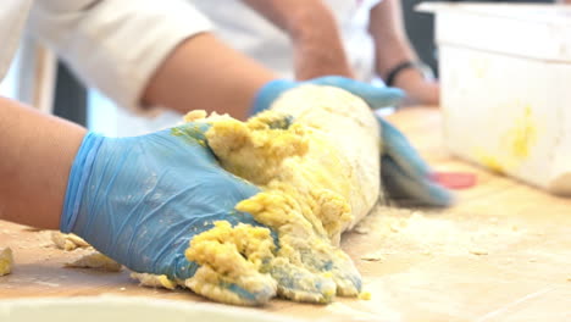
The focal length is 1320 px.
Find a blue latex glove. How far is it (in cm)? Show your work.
Location: (175, 210)
Opposite edges: (72, 166), (358, 288)
Apparent size = sqrt((358 - 72)^2 + (288 - 166)^2) = 311 px
Actual size: about 18.7 cm
Depth = focal length * actual size / apparent size = 1320 * 18.7 / 311 = 79.4 cm
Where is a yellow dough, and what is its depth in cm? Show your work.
Location: (292, 196)
Opposite edges: (248, 304), (336, 89)
Apparent size = sqrt((336 - 248)^2 + (304 - 89)^2) = 232 px
Actual size: about 14.4 cm
Depth = focal length * actual size / apparent size = 1320 * 14.4 / 232 = 81.9 cm
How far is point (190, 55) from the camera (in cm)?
113.5
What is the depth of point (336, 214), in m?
0.82
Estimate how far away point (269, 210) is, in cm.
79.3
